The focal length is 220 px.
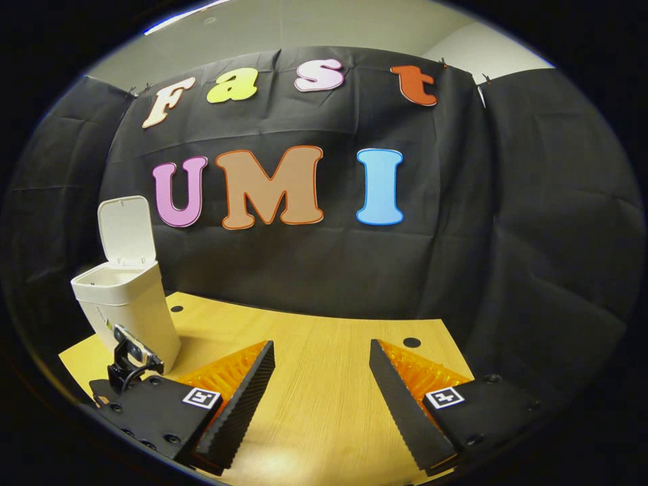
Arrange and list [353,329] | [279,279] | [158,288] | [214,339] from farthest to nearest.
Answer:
[279,279]
[353,329]
[214,339]
[158,288]

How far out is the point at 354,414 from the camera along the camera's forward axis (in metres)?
0.32

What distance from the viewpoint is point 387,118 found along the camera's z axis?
68.5cm

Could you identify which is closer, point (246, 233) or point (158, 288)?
point (158, 288)

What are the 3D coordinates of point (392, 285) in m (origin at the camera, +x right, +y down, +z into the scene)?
(0.257, 0.173, 0.786)

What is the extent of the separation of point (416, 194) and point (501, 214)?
0.39 metres

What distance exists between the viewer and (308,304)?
815 millimetres

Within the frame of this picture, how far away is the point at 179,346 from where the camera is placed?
1.592 feet

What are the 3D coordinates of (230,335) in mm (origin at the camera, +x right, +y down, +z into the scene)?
(-298, 327, 602)

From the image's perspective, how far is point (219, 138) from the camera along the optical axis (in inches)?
27.74

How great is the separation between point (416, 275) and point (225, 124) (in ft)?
3.27

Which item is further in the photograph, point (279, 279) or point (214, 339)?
point (279, 279)

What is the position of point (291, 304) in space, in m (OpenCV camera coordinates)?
(-0.123, 0.267, 0.820)

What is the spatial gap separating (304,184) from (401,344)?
2.204ft

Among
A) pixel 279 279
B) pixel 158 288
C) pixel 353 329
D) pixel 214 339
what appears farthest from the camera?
pixel 279 279

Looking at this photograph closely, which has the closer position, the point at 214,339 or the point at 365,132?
the point at 214,339

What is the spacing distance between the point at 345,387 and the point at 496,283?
0.74m

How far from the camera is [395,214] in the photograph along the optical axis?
74.0 cm

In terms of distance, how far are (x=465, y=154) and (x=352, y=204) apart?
52.6 centimetres

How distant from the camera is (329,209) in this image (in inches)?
29.43

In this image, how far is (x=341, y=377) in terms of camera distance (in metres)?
0.45

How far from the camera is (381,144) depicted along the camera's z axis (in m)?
0.70

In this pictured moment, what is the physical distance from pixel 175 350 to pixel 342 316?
2.039 feet
